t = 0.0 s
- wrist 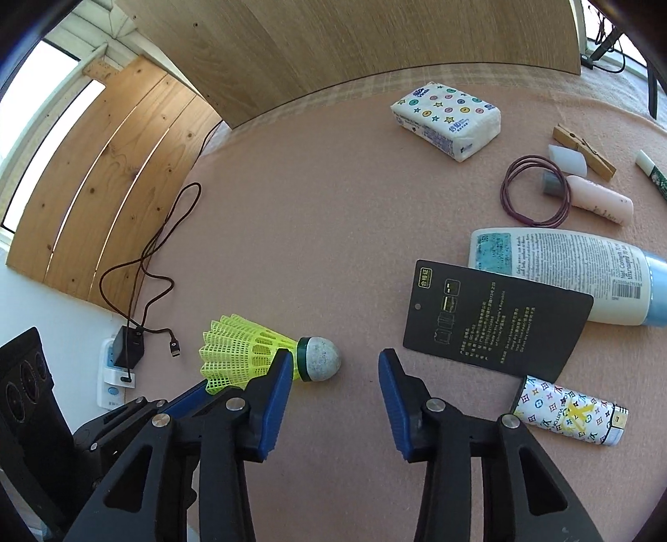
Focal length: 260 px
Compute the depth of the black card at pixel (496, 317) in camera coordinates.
I'd estimate 106 mm.
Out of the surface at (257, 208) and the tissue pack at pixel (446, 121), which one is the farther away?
The surface at (257, 208), it's more distant.
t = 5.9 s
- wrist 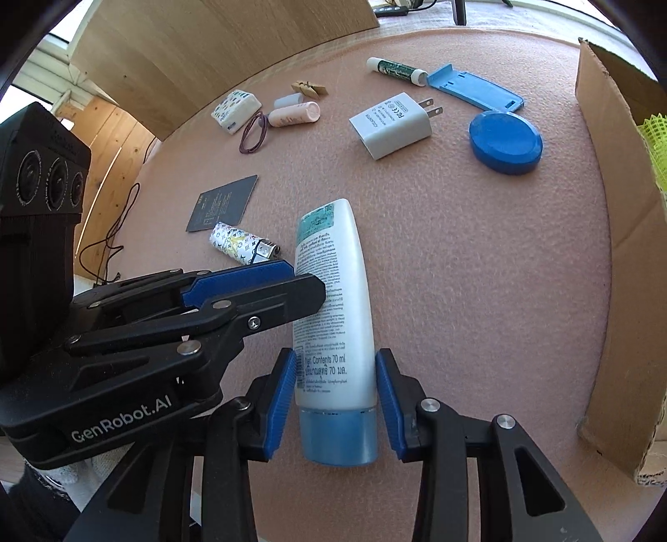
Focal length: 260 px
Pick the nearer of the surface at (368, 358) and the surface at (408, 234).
The closer one is the surface at (368, 358).
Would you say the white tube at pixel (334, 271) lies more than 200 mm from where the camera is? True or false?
false
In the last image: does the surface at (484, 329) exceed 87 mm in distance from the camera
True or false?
true
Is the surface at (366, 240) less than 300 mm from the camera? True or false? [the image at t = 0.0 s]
true
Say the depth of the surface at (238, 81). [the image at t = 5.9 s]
I'd estimate 313 mm.
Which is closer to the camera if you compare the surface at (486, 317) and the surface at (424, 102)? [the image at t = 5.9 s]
Pretty sure it's the surface at (486, 317).
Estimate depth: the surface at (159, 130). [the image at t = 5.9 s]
About 402 mm from the camera.
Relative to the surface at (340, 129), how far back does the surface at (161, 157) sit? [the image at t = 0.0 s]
110 mm farther.
